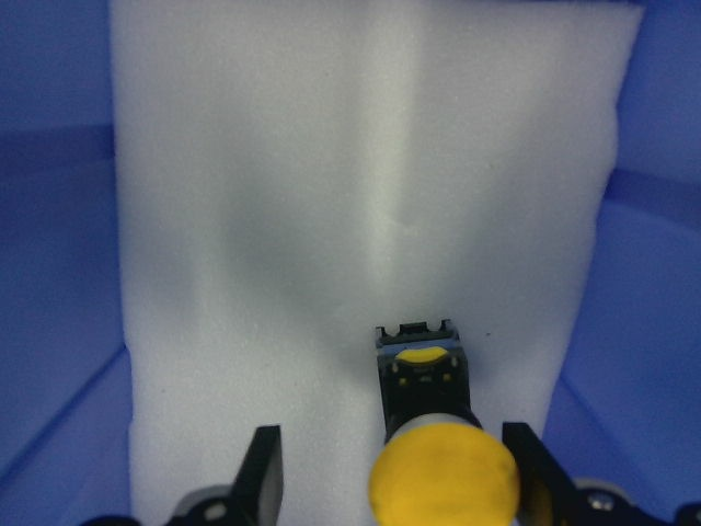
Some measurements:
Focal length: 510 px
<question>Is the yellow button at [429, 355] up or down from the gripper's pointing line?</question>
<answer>Up</answer>
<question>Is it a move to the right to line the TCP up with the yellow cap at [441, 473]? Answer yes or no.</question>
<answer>Yes</answer>
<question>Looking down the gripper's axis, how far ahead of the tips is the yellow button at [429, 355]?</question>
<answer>0.2in</answer>
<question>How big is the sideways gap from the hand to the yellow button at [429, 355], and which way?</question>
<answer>0.5in right</answer>
